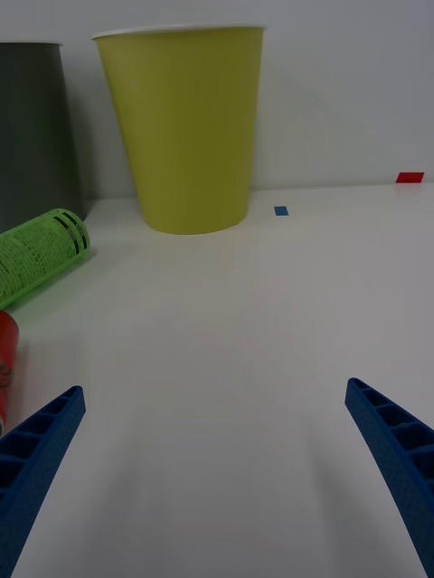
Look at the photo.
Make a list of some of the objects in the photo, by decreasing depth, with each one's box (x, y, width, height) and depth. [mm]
green can: [0, 42, 85, 191]; 449 mm
yellow bucket: [93, 25, 171, 209]; 382 mm
green can: [0, 209, 90, 101]; 353 mm

